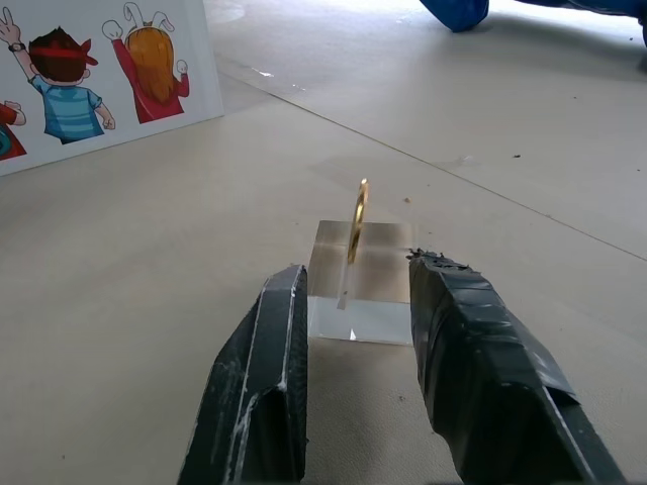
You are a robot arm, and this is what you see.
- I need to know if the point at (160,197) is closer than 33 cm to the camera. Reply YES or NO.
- YES.
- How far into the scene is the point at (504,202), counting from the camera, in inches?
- It's roughly 6.2 in from the lens.
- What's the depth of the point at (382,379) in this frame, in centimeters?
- Approximately 10.2 cm.
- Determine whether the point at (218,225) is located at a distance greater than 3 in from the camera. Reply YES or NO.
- YES.
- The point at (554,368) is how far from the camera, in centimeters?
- About 6.1 cm.
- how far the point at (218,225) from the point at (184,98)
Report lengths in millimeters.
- The distance is about 85 mm.
